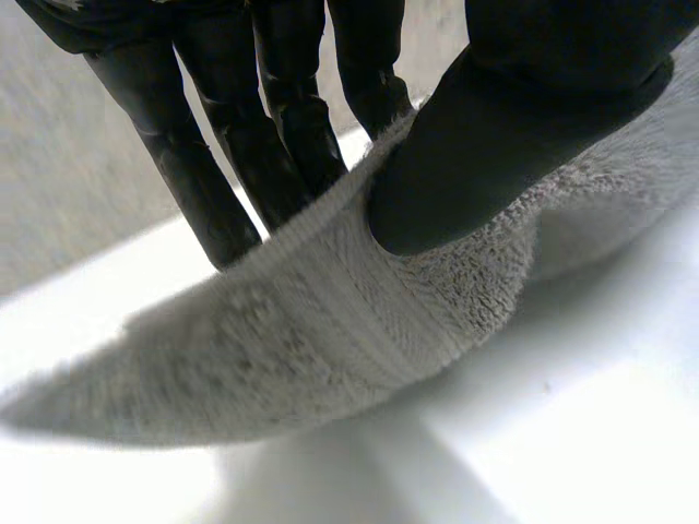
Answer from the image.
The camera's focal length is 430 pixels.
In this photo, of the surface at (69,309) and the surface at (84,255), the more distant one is the surface at (84,255).
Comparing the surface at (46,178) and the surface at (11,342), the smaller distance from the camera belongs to the surface at (11,342).
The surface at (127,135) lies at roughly 0.60 m from the camera.
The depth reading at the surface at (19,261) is 0.58 m.
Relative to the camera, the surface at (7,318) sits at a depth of 0.54 m.
